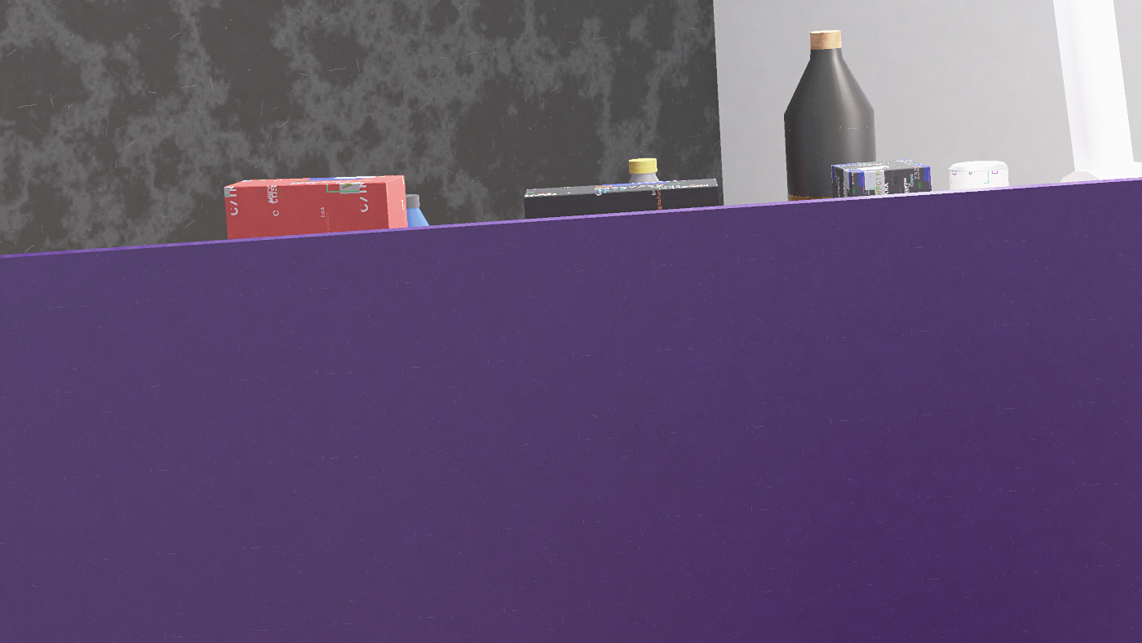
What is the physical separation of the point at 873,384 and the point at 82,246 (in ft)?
11.535

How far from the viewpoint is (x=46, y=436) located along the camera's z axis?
2.477 meters

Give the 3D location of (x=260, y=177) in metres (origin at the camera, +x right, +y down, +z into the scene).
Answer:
(-0.634, -0.294, 6.094)

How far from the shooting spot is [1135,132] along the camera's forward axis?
609.5cm

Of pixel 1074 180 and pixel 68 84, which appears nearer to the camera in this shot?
pixel 1074 180

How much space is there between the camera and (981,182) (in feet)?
11.041

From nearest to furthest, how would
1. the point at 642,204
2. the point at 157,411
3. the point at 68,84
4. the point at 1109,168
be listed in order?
the point at 157,411 < the point at 642,204 < the point at 1109,168 < the point at 68,84

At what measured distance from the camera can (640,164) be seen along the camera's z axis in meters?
3.215

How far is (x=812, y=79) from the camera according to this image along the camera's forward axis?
288.5cm

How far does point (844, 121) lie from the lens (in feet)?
9.412

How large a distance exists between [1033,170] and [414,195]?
10.248 ft

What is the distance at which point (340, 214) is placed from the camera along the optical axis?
112.00 inches

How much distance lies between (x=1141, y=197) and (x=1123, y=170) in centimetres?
55.1

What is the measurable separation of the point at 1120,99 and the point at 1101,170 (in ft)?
0.248

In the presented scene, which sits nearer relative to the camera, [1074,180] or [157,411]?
[157,411]

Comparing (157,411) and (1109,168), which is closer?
(157,411)

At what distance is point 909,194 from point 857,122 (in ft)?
1.236

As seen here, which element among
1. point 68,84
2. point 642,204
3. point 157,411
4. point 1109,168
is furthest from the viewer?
point 68,84

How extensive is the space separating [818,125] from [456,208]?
11.863 feet

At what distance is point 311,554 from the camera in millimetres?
2508

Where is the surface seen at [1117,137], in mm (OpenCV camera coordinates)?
(559, -188, 3052)

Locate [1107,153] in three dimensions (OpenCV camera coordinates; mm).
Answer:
(548, -171, 3050)

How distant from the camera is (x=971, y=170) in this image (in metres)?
3.366
